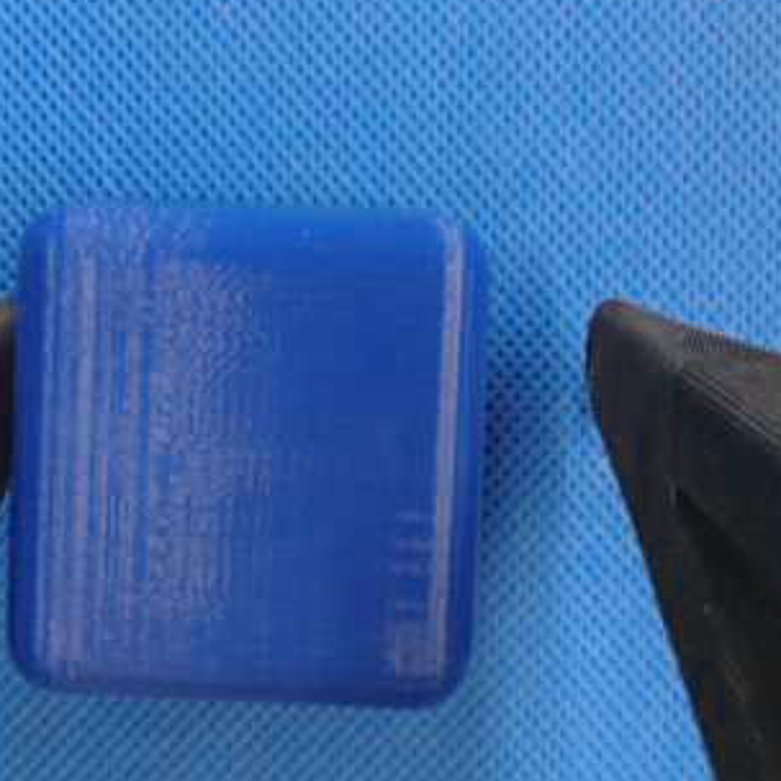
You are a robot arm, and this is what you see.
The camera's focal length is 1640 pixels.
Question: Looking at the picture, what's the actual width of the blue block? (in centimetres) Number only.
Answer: 3.7

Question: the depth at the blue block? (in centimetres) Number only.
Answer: 13.0

